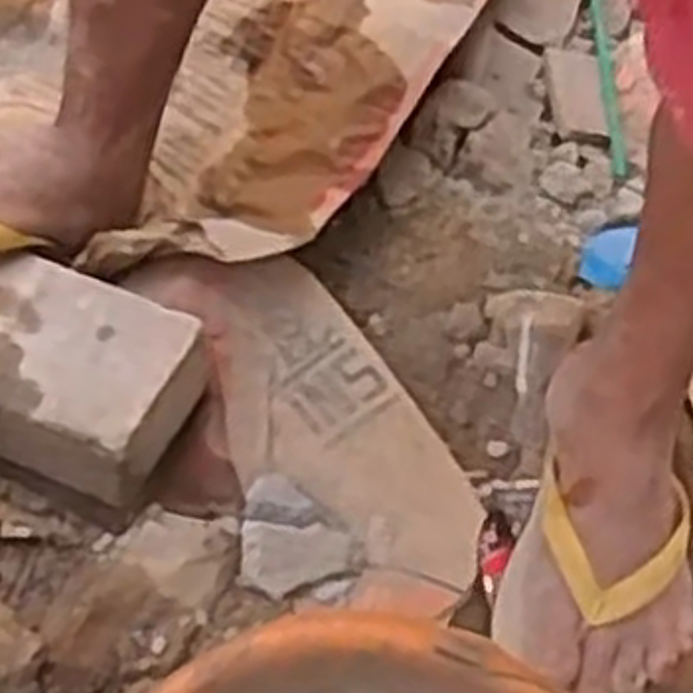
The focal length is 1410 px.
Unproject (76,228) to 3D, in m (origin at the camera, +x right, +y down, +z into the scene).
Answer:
(-0.170, -0.074, 0.878)

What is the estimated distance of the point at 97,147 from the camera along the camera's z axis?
83.9 centimetres

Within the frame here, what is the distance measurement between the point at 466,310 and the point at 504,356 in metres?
0.044

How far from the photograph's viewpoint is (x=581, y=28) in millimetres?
1141

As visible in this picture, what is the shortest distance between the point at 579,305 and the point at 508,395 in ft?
0.244

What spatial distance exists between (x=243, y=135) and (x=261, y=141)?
0.019 metres

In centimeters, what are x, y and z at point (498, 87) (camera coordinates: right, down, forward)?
(11.6, -19.7, 106.6)

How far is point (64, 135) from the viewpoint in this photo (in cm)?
85.5

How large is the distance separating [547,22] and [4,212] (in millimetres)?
504

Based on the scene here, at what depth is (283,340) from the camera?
91.9cm

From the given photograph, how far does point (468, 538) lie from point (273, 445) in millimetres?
131

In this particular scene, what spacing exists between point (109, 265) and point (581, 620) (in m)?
0.366

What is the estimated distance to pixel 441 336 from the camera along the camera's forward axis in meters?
0.946

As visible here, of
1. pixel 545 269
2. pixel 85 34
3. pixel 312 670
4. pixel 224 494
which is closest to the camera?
pixel 312 670

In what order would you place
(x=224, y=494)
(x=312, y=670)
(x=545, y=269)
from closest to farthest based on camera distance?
(x=312, y=670), (x=224, y=494), (x=545, y=269)

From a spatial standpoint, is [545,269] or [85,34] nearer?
[85,34]

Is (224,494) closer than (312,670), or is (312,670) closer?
(312,670)

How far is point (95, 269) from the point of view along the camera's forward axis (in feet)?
2.956

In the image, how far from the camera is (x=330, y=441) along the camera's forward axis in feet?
2.879

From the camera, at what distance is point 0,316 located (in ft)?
2.736

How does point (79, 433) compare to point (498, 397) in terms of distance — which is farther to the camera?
point (498, 397)

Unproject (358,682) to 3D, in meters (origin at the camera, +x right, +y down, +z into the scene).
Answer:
(0.005, 0.149, 0.638)

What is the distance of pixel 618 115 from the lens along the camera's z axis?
1.081 m
